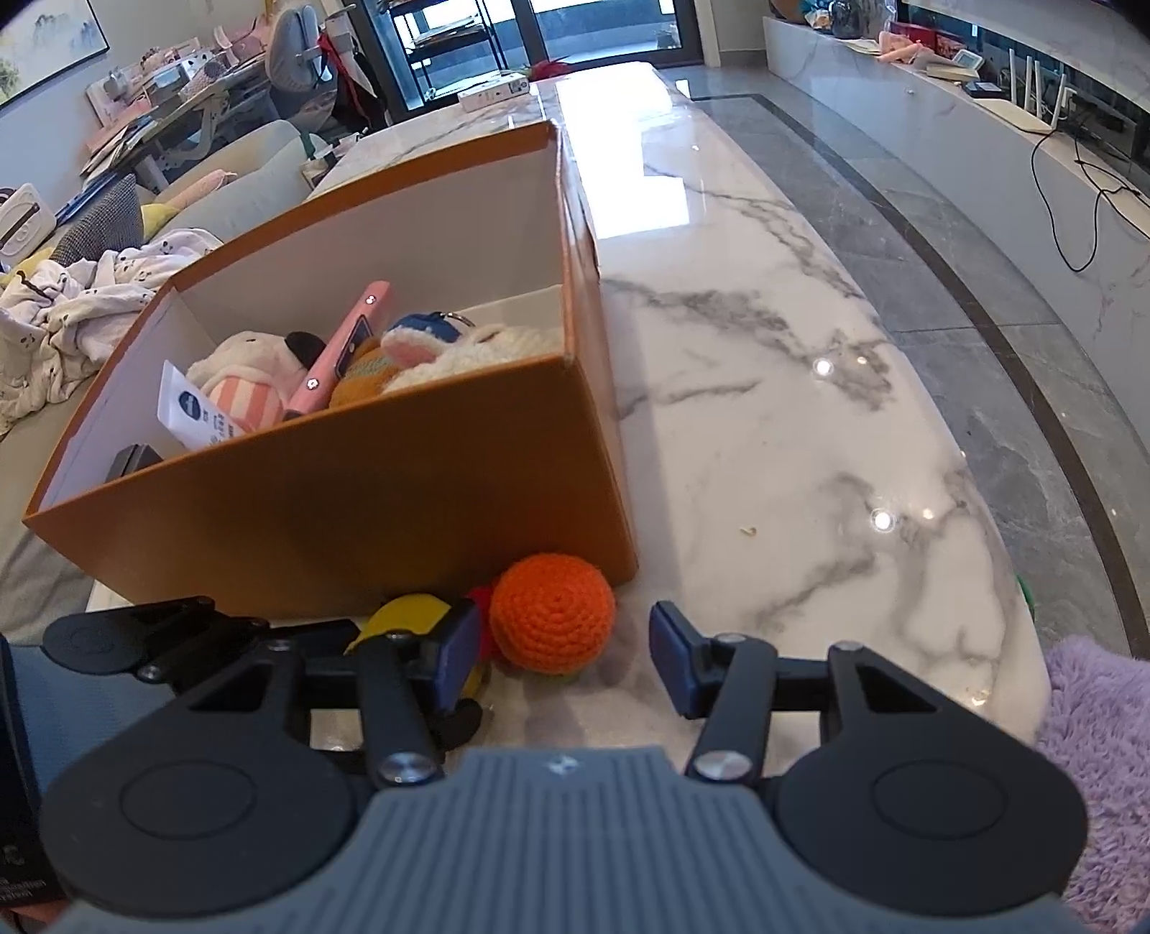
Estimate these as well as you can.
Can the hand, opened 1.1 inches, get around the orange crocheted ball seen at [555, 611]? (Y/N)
N
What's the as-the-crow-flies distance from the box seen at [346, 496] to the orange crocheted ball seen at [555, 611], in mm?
~73 millimeters
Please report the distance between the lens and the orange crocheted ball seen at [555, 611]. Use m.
~0.159 meters
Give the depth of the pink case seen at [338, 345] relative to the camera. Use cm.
~25.4 centimeters
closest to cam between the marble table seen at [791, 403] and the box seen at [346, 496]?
The box
